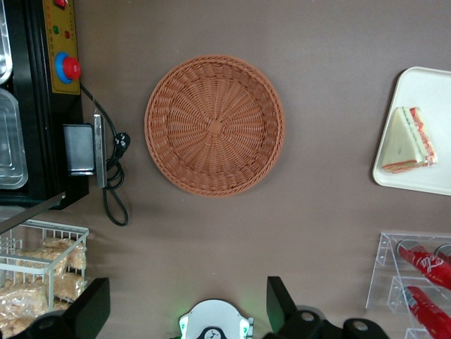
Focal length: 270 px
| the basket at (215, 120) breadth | 29.0 cm. |
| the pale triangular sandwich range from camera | 54.8 cm. |
